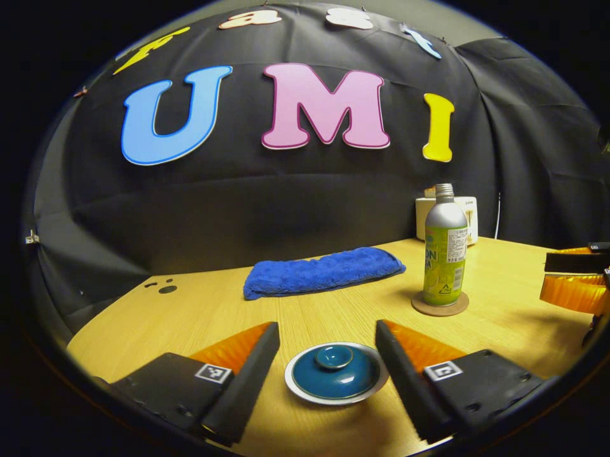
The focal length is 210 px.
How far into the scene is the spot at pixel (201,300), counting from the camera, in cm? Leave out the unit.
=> 37.9
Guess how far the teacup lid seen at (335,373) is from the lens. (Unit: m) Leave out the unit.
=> 0.102
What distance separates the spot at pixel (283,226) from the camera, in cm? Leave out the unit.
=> 55.0
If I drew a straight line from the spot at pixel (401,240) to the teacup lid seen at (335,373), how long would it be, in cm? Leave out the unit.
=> 64.1
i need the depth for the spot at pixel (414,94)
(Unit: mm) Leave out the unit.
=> 476
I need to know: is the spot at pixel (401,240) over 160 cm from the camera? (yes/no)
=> No.
